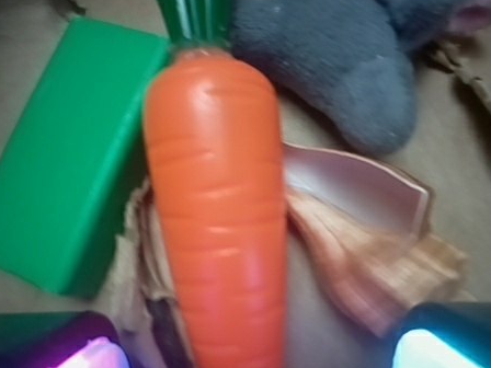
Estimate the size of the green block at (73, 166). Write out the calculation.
Real size ≈ 6.0 cm
Edge pixels: (24, 280), (133, 29)
Size in pixels = √((133 - 24)² + (280 - 29)²) = 274 px
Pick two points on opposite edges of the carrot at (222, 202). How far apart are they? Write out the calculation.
Real size ≈ 2.5 cm
Edge pixels: (158, 208), (284, 198)
Size in pixels = √((284 - 158)² + (208 - 198)²) = 126 px
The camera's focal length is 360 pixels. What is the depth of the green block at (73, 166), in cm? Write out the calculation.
Depth = focal length × real size / size in pixels = 360 × 6.0 / 274 = 7.9 cm
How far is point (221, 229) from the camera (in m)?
0.066
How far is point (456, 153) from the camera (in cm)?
10.7
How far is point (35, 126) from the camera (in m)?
0.078
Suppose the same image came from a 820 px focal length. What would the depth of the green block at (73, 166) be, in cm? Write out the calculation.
Depth = focal length × real size / size in pixels = 820 × 6.0 / 274 = 18.0 cm
